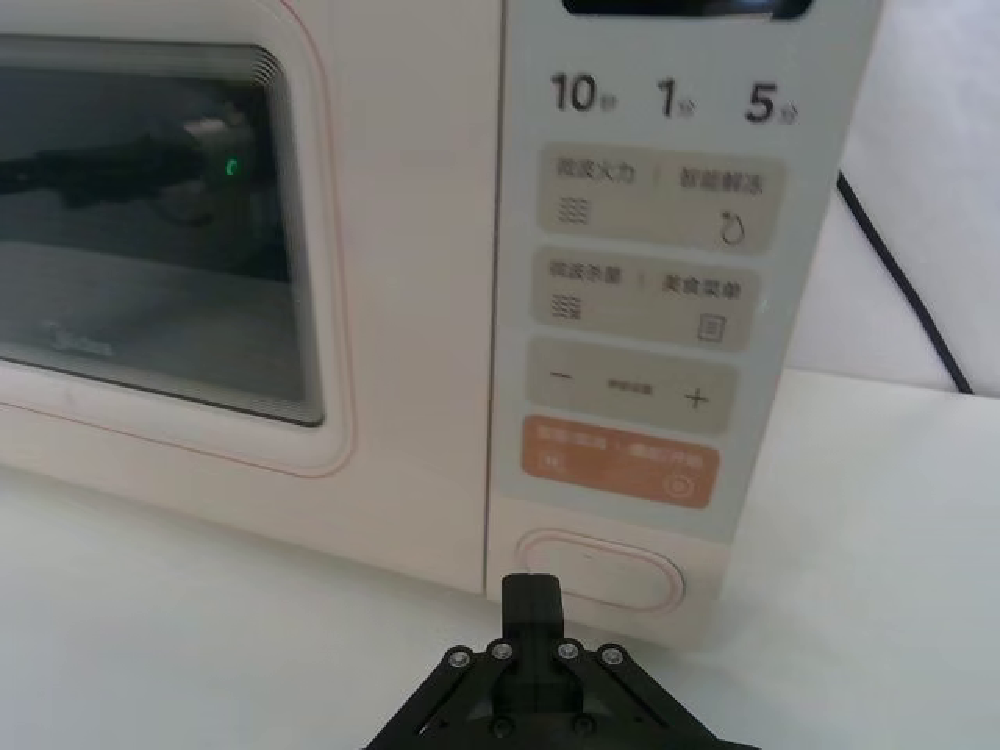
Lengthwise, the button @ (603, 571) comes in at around 5.6 cm.
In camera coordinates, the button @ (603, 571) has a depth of 21.0 cm.
